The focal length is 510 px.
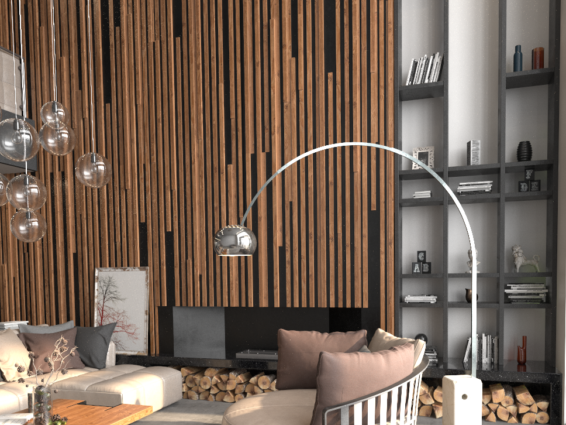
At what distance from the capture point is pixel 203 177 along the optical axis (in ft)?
18.7

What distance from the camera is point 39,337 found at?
5.18 metres

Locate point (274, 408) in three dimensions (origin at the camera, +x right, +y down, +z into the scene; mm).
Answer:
(-60, 1353, 3392)

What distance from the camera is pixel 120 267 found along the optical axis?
5.95 meters

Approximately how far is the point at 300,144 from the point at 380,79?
976 mm

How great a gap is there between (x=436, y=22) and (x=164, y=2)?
2.91 metres

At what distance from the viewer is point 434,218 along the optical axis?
5361mm

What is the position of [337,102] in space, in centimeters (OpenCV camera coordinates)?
(54, -106, 531)

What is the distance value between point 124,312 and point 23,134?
3246 mm

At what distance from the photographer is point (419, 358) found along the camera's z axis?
3.34 m

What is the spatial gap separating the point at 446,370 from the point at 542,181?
208cm

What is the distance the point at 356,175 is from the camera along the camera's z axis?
5164 mm

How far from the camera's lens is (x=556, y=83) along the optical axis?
484 cm

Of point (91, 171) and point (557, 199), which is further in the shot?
point (557, 199)

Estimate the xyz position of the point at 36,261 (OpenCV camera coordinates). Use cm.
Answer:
(-304, 61, 633)

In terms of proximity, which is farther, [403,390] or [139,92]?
[139,92]

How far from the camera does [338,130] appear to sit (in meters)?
5.27

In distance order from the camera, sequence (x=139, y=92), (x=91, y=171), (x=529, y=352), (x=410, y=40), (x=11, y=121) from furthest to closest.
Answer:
(x=139, y=92) > (x=410, y=40) > (x=529, y=352) > (x=91, y=171) > (x=11, y=121)

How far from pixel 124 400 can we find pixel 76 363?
118 cm

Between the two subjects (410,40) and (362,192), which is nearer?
(362,192)

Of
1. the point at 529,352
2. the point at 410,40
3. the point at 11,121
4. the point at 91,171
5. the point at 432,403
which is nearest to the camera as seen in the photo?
the point at 11,121

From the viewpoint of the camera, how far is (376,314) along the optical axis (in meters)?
4.98

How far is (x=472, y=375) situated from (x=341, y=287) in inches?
63.7
